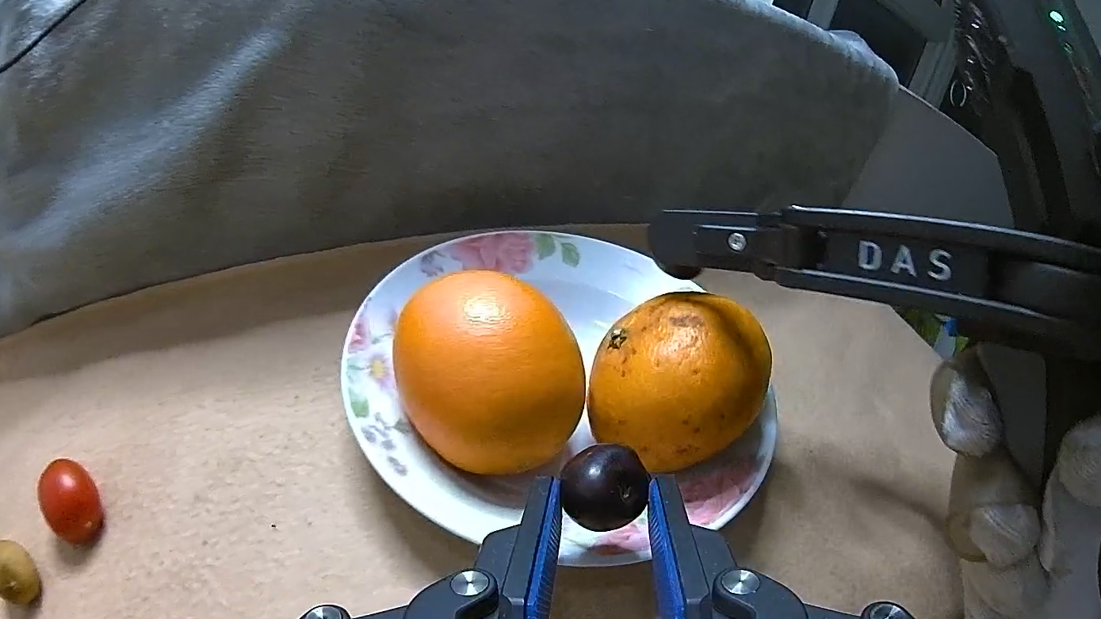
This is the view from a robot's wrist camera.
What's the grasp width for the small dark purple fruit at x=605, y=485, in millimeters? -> Roughly 22 millimeters
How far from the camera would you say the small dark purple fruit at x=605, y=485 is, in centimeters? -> Roughly 11.5 centimeters
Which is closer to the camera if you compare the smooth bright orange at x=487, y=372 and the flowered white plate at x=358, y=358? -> The smooth bright orange
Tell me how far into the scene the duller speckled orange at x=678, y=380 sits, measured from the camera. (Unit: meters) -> Roughly 0.154 meters
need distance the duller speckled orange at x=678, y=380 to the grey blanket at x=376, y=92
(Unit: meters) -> Roughly 0.177 meters
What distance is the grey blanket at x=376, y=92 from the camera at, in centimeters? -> Roughly 17.4 centimeters
